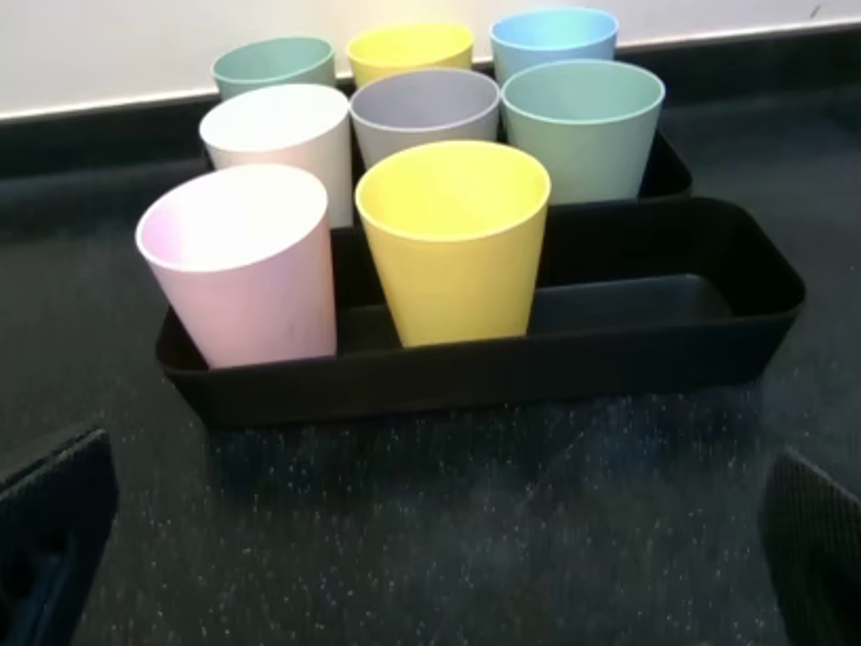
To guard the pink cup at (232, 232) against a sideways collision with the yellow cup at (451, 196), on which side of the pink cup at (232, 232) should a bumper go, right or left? right
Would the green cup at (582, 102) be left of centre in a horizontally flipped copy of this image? yes
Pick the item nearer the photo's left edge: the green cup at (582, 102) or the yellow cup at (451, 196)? the yellow cup
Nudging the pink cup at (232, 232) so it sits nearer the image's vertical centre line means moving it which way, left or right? right
